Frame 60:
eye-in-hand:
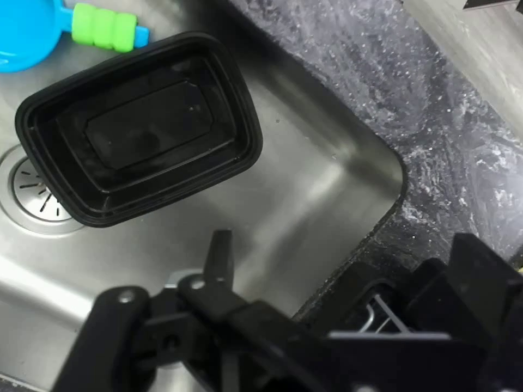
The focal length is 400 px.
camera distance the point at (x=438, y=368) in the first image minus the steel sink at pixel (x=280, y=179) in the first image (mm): -405
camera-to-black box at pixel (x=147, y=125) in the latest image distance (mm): 440
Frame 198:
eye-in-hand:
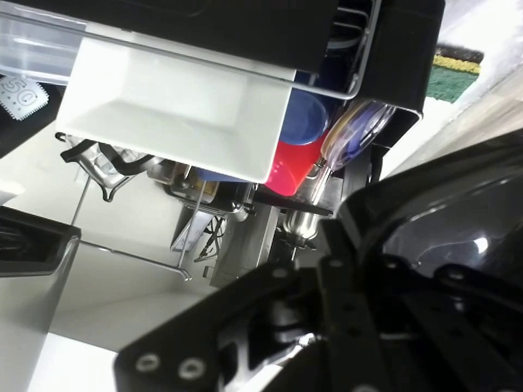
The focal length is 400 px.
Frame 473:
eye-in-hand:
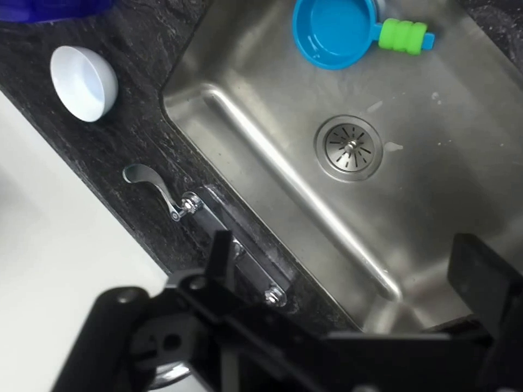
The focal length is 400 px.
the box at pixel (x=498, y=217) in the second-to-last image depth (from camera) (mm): 173
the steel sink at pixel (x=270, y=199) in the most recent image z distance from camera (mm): 698
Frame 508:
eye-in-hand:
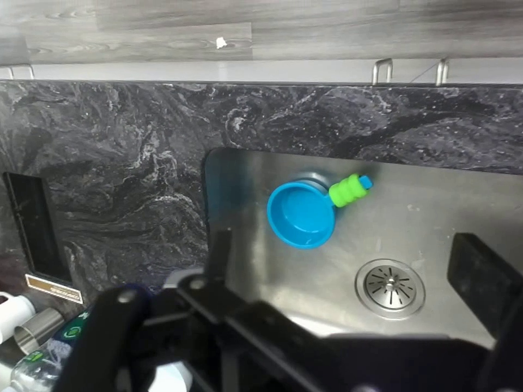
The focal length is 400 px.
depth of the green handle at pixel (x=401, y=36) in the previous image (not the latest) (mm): 500
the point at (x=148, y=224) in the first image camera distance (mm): 485
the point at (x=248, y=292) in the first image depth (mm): 524
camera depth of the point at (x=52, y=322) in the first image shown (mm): 474
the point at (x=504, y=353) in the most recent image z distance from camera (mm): 79
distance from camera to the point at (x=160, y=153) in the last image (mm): 616
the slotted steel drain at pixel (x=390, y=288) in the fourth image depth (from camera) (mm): 678
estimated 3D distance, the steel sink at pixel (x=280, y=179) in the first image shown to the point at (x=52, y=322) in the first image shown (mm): 317
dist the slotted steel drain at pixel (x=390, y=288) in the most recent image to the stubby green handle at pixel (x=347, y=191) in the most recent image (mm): 203
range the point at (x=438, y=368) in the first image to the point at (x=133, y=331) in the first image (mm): 69
